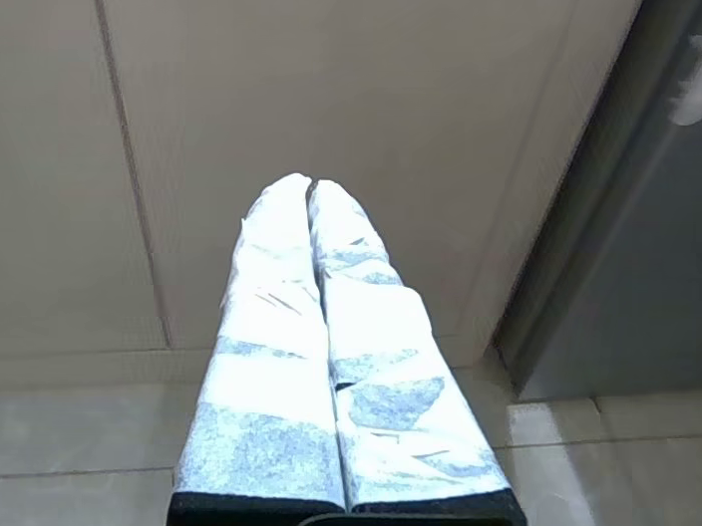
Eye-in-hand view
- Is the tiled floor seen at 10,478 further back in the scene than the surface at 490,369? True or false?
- false
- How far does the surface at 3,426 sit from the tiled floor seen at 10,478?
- around 9.6 cm
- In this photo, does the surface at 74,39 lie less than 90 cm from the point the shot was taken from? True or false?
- true
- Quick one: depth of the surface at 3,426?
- around 106.4 cm
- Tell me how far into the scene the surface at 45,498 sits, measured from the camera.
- around 100.3 cm
